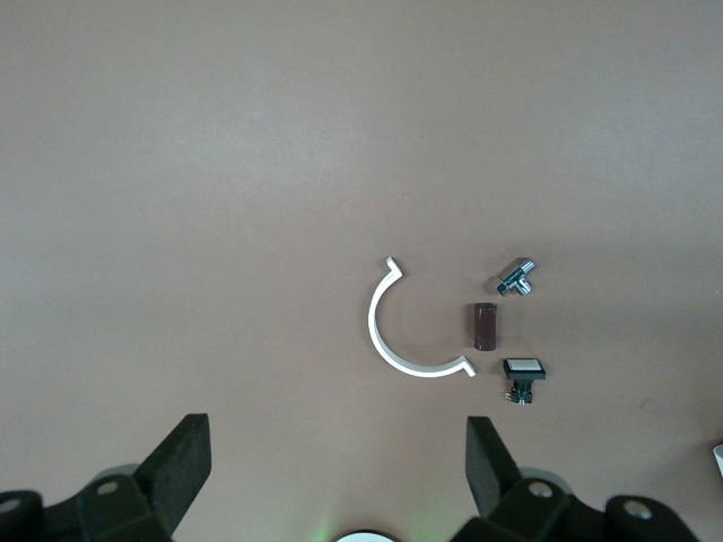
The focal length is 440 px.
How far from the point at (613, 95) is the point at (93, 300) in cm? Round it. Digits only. 78
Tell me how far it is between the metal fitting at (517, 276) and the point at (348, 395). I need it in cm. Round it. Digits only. 30
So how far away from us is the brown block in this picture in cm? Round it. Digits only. 59
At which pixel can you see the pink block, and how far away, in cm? Can't see any pink block
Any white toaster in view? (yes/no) No
